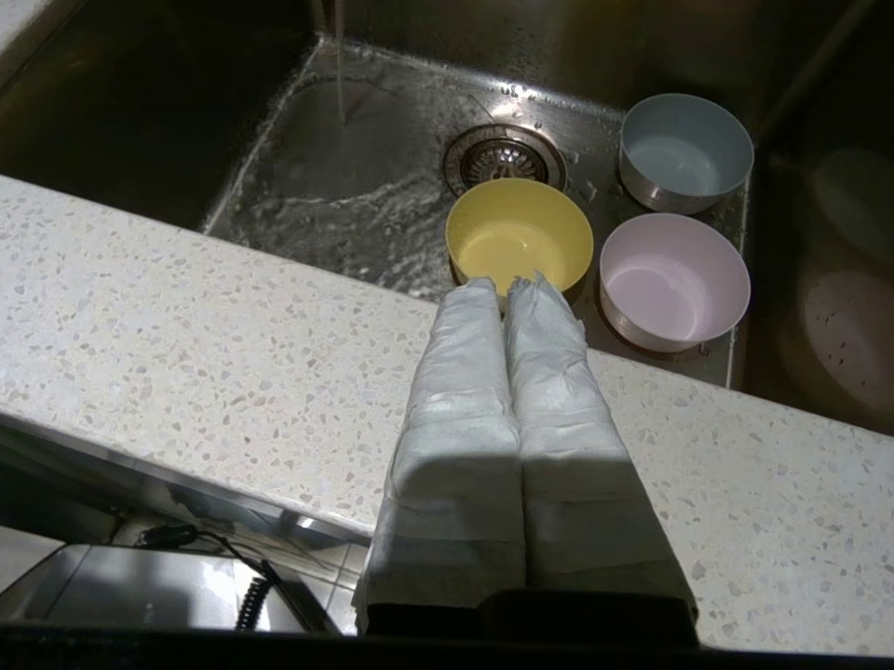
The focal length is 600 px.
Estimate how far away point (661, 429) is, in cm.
23.3
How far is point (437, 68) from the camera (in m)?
0.61
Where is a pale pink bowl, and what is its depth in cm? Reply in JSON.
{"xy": [673, 281], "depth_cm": 50.7}
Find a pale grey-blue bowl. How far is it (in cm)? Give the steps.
Pixel: (685, 151)
Edge pixels: (619, 147), (752, 161)
Span in the image = sqrt((752 - 619)**2 + (161 - 147)**2) = 134 px
Actual span ~ 11.5 cm
Depth = focal length * actual span / span in the image = 600 * 11.5 / 134 = 51.5 cm
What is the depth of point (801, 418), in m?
0.24
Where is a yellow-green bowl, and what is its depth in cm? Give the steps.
Pixel: (518, 234)
Edge pixels: (445, 240), (592, 232)
Span in the image = sqrt((592 - 445)**2 + (240 - 232)**2) = 147 px
Actual span ~ 12.0 cm
Depth = focal length * actual span / span in the image = 600 * 12.0 / 147 = 49.0 cm
